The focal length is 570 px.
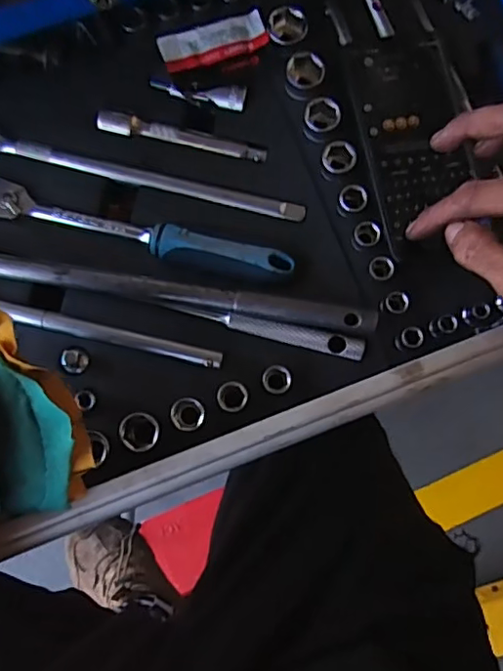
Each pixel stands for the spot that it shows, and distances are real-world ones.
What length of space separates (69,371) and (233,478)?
0.626ft

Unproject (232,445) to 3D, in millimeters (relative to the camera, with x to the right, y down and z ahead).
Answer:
(-12, 69, 348)

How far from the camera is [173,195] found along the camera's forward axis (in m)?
0.420

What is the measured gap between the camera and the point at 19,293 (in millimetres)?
392

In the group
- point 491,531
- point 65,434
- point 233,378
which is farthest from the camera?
point 491,531

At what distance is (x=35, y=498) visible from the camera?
1.018ft

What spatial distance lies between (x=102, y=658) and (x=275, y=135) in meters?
0.399

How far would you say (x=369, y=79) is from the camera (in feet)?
1.393

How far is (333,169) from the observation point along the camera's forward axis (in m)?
0.416

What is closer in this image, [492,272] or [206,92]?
[492,272]

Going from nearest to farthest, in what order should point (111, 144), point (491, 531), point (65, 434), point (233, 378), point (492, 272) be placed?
point (65, 434)
point (492, 272)
point (233, 378)
point (111, 144)
point (491, 531)

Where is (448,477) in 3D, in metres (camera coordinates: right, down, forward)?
(0.458, 0.330, 1.300)

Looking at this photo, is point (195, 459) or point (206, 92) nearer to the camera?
point (195, 459)

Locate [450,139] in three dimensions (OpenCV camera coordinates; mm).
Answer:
(128, -126, 375)

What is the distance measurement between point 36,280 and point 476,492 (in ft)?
3.909

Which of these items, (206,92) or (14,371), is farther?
(206,92)

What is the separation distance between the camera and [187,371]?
1.248 ft

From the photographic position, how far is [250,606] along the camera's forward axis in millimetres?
414

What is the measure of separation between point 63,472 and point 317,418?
154 millimetres

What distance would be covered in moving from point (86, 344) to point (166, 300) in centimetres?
6.4

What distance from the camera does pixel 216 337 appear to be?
1.290 ft

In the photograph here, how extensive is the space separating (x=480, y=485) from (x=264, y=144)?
3.651ft

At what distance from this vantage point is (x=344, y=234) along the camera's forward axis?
16.14 inches
